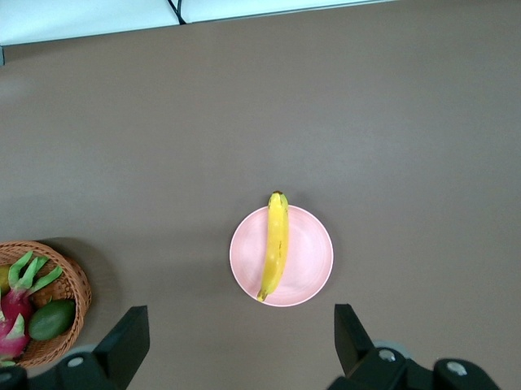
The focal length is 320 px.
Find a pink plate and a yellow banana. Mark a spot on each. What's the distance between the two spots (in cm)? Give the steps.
Pink plate: at (310, 252), depth ≈ 61.4 cm
Yellow banana: at (278, 243), depth ≈ 56.1 cm
Offset across the image ≈ 7.1 cm
Depth offset = 61.4 - 56.1 = 5.3 cm
Straight-line distance = √(offset across the image² + depth offset²) = √(7.1² + 5.3²) = 8.9 cm
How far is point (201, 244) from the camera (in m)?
0.636
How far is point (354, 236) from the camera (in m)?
0.613
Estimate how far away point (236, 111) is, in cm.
62.3
